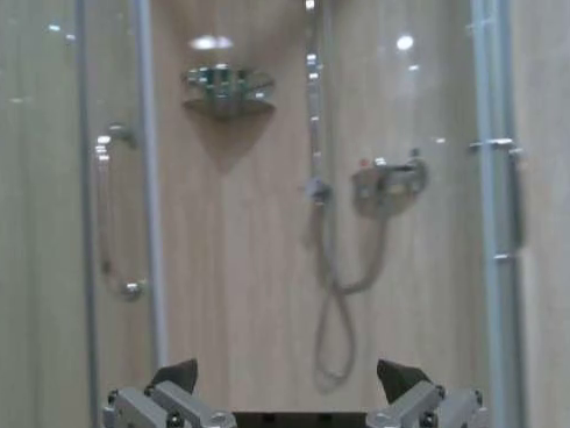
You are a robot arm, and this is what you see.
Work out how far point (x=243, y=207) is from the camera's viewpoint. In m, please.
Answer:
About 1.334 meters
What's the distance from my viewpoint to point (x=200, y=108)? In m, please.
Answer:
About 1.251 meters
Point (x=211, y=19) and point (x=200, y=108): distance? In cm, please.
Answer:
About 27.6 centimeters
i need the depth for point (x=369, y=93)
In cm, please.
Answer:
About 116.4 centimeters
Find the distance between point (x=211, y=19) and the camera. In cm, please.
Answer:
About 135.4 centimeters
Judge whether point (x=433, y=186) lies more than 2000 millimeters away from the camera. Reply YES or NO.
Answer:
NO
